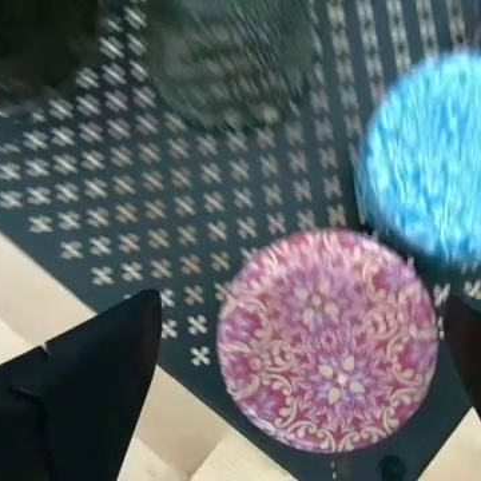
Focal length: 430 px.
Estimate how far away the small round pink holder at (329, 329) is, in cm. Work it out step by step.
Real size ≈ 6.2 cm
Edges: (328, 230), (328, 452)
Apparent size = 452 − 230 = 222 px
Depth = focal length × real size ÷ apparent size = 430 × 6.2 ÷ 222 = 12.0 cm
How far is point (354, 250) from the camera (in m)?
0.123
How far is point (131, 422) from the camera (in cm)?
8.9
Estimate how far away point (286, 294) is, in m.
0.122
